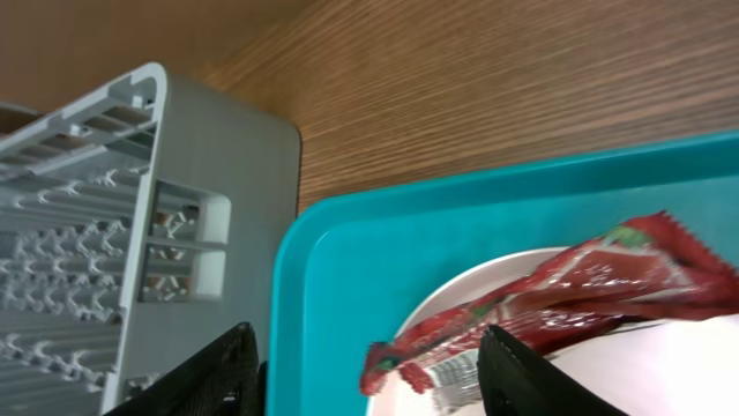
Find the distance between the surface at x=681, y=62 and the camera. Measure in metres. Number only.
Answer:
0.167
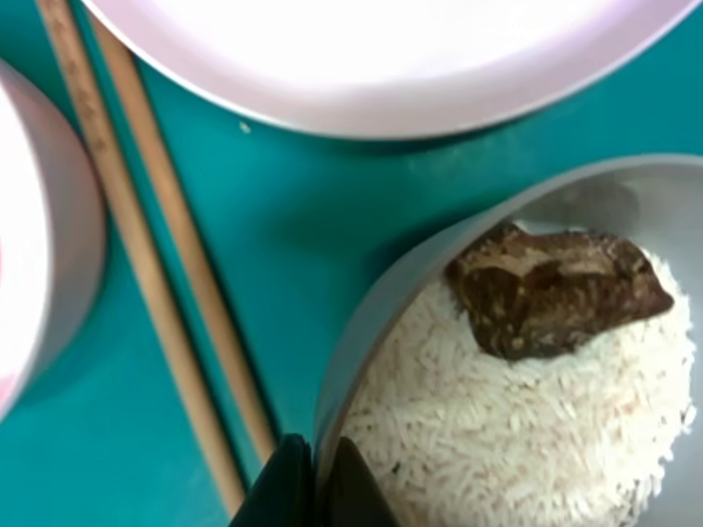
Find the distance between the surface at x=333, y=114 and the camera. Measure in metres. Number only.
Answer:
0.134
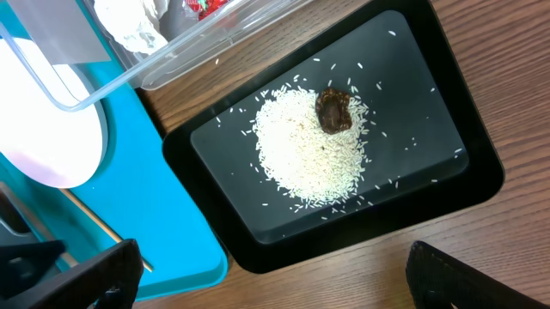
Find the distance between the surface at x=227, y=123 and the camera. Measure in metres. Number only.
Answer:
0.302
